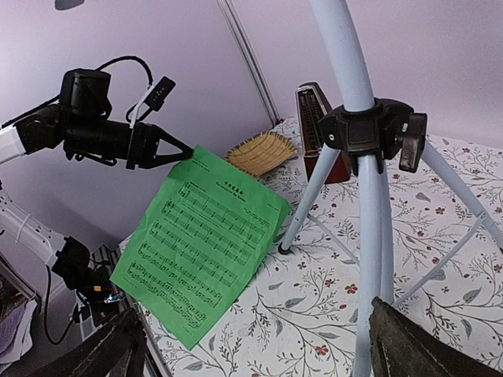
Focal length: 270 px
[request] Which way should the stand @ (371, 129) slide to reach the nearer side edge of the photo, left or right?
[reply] Right
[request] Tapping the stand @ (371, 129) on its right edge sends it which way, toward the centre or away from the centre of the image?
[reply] Toward the centre
